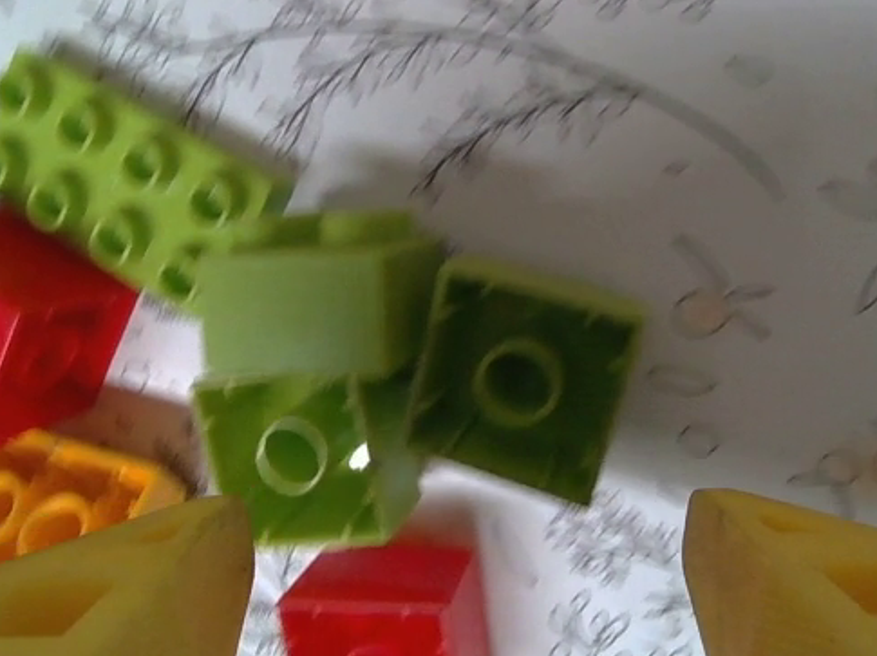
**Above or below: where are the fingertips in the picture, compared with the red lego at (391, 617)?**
above

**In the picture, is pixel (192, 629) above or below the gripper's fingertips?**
below

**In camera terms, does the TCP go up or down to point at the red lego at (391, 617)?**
down

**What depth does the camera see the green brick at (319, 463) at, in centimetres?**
12.3 centimetres

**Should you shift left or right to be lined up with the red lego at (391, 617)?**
left

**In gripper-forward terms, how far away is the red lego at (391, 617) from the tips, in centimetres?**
1.1 centimetres

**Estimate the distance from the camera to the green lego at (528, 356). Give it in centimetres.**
11.2 centimetres

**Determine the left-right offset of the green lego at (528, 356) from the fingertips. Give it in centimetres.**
right by 1.0 centimetres

